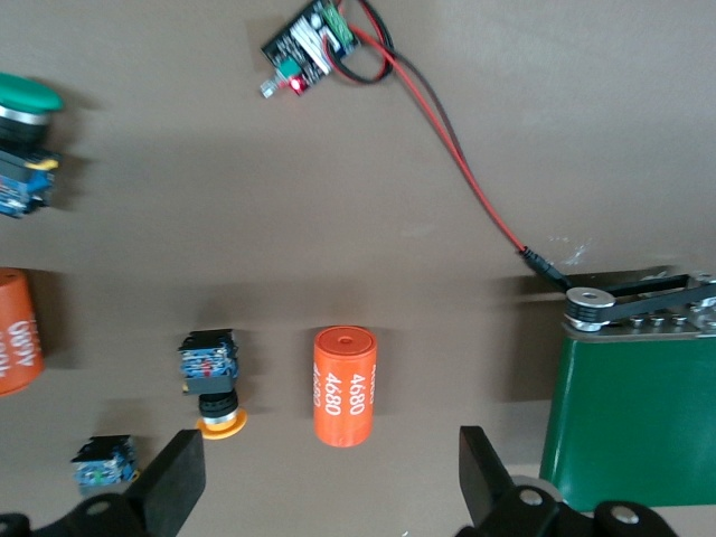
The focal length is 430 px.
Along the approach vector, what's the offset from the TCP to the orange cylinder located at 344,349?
5.6 inches
